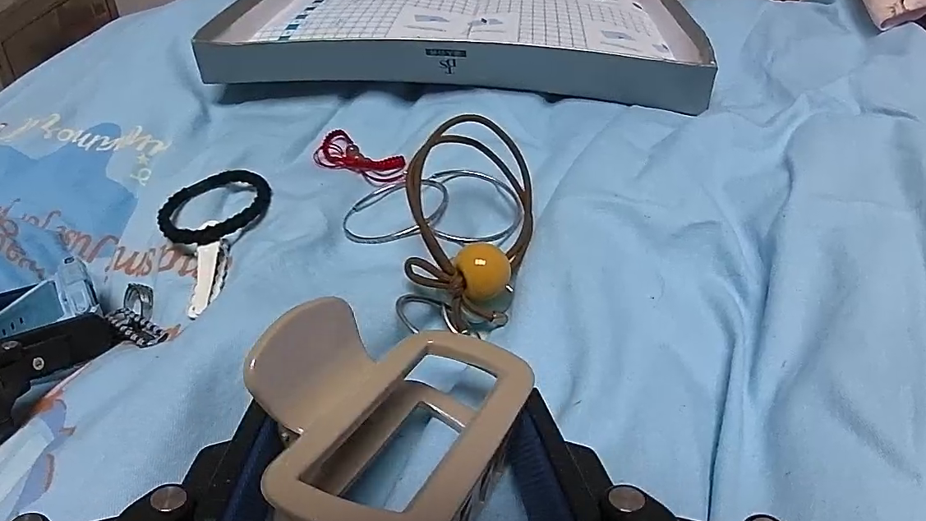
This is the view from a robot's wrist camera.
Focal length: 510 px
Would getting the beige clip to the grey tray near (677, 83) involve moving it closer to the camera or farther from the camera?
farther
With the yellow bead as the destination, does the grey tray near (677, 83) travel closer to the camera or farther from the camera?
closer
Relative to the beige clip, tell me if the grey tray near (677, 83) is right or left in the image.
right
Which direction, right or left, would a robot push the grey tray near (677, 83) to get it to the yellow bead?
left
